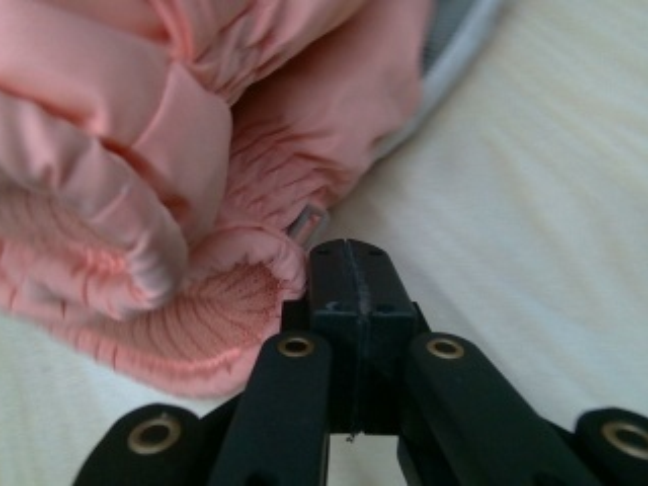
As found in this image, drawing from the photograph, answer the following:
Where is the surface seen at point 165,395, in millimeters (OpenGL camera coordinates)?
(-41, -39, -111)

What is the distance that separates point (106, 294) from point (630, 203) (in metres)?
0.147

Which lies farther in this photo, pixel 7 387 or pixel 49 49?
pixel 7 387

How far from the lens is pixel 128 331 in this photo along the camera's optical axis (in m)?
0.097

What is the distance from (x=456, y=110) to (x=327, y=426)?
134mm

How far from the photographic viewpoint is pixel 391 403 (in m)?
0.078

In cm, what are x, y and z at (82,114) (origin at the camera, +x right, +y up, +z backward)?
(-3.6, 1.9, -6.2)

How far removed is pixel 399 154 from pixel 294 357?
0.105 m

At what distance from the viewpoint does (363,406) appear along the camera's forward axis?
0.256 feet

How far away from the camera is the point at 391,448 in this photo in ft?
0.331

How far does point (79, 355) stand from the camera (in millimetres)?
137

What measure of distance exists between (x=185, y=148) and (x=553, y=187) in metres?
0.119

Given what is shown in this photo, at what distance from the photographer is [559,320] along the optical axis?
0.413ft

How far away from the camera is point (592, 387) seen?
11.8 centimetres

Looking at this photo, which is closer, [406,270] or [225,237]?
[225,237]

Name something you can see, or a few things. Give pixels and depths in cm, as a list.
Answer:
- ribbed pink cuff [177,325]: 10.3 cm

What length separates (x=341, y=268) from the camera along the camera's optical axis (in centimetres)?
9.0

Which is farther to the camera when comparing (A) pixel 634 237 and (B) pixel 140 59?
(A) pixel 634 237
